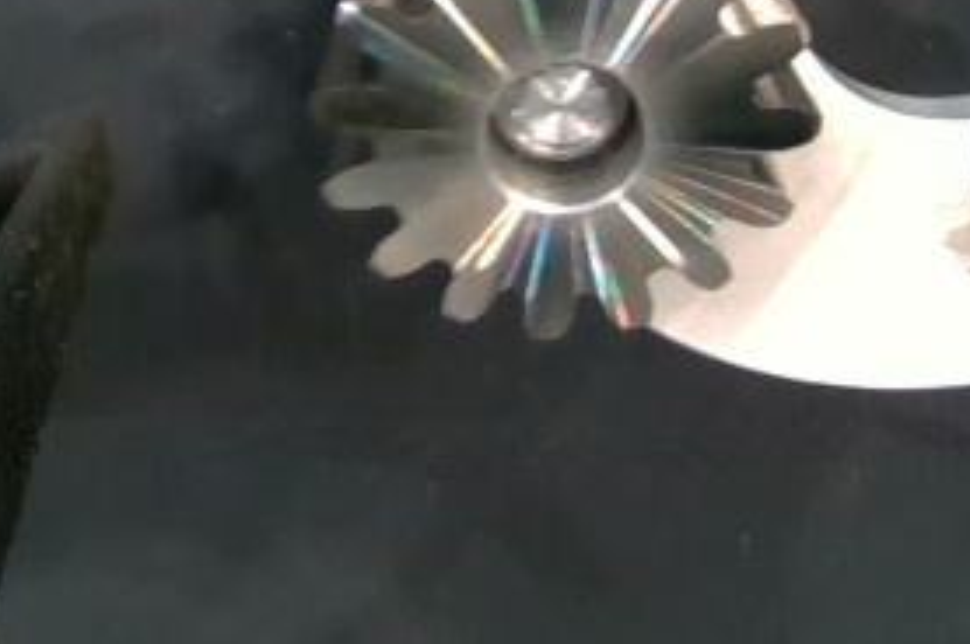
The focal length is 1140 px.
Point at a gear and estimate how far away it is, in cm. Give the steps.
Position in the image: (562, 99)
Opposite edges: (338, 24), (769, 161)
Size in pixels = √((769 − 338)² + (161 − 24)²) = 452 px
Real size ≈ 4.4 cm
Distance = focal length × real size / size in pixels = 1140 × 4.4 / 452 = 11.1 cm
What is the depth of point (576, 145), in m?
0.120
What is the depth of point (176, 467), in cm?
18.9
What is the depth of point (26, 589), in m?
0.203
